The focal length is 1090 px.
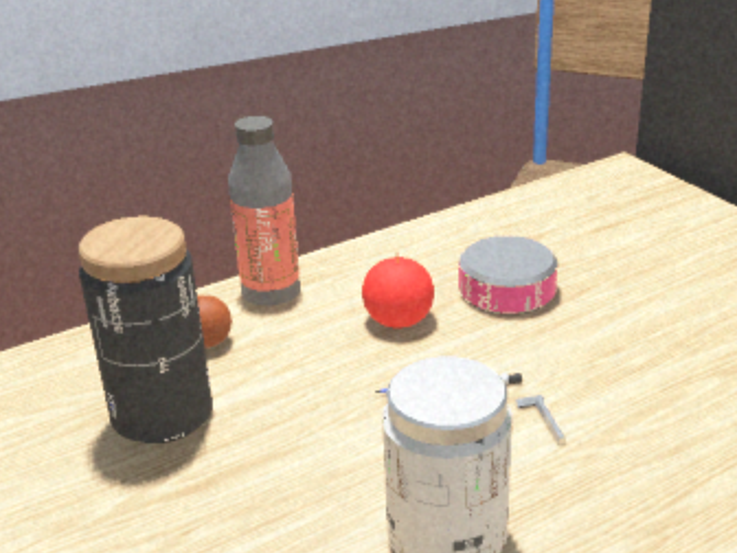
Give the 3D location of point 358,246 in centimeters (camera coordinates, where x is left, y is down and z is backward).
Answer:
(0.9, -2.8, -103.5)

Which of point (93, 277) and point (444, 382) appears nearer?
point (444, 382)

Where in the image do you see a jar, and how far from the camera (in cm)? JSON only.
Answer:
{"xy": [446, 464], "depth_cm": 61.6}

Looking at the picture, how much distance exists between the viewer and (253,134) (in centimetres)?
88.2

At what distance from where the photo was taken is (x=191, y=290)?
2.476ft

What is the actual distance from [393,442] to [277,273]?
1.094 ft

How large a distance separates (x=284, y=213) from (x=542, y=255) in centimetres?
22.3

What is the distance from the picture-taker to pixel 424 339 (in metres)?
0.895

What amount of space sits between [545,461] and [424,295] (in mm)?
190

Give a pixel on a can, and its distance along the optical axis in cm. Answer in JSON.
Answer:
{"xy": [507, 275], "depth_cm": 90.9}

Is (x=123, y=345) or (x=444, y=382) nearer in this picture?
(x=444, y=382)

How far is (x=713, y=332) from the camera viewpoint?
886 millimetres

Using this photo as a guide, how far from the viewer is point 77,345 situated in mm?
907

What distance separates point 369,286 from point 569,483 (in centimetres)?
24.5

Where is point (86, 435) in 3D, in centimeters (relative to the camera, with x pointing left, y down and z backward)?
(20.4, 11.6, -80.4)

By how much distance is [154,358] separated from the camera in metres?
0.749

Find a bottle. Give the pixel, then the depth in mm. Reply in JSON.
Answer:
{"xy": [264, 216], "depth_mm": 906}

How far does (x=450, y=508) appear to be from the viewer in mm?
633

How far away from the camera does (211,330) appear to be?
873 millimetres
